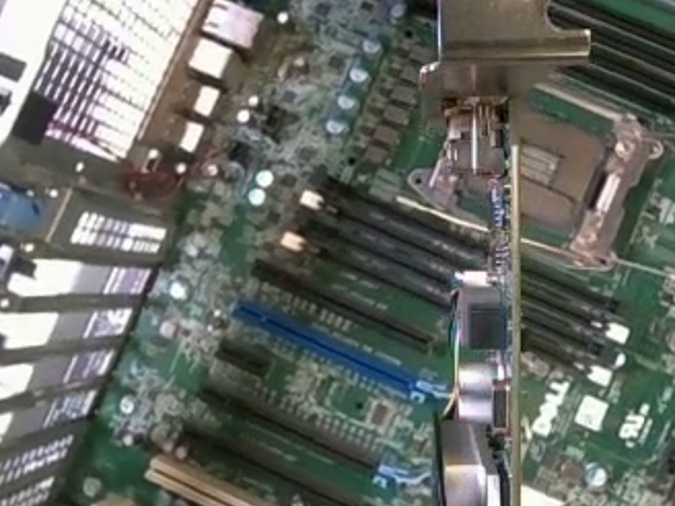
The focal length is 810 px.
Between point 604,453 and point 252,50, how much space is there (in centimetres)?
24.0

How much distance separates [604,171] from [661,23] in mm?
76

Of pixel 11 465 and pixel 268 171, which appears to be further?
pixel 268 171

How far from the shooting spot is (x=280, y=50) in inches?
15.28

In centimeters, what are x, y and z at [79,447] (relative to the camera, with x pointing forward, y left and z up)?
(39.6, 12.1, -9.2)

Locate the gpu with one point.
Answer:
[499, 350]

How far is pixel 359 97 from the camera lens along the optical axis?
381 mm

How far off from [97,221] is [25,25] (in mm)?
86

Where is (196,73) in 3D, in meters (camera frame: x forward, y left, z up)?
(0.368, 0.063, 0.081)

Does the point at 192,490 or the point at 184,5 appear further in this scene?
the point at 192,490

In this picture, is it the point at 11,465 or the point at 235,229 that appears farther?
the point at 235,229

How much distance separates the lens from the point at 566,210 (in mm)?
361

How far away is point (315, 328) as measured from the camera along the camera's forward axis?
1.244 ft

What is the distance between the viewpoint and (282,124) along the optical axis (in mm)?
384

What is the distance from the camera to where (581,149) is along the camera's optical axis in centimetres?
36.3

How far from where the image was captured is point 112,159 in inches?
13.57

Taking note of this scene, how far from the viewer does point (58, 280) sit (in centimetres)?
31.1

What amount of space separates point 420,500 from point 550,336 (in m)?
0.095
